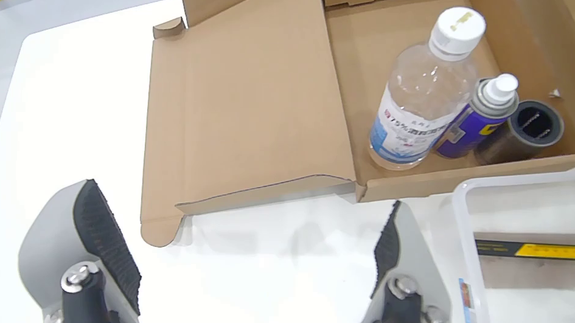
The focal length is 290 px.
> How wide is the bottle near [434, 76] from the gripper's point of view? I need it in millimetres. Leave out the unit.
62
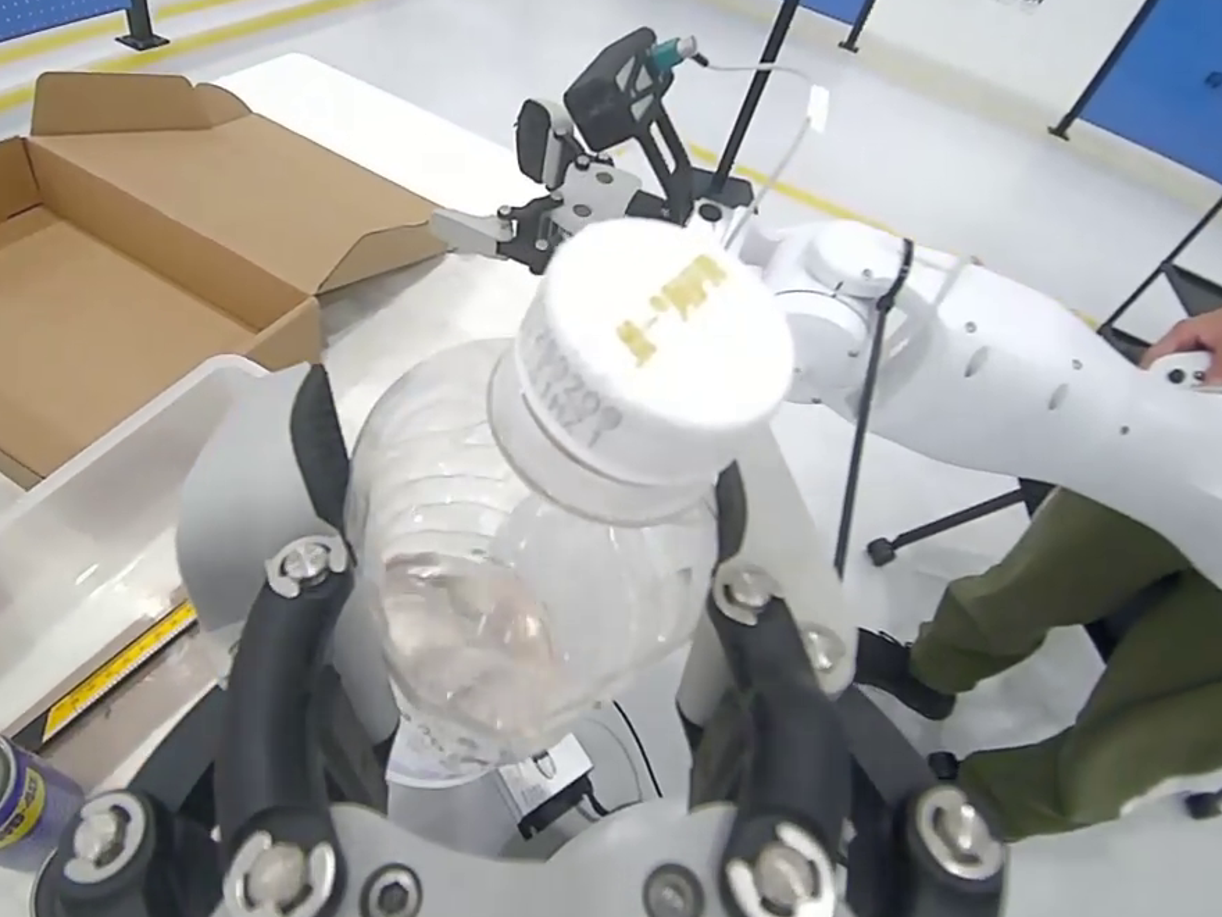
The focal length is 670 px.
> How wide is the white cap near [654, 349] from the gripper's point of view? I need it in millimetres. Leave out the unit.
31
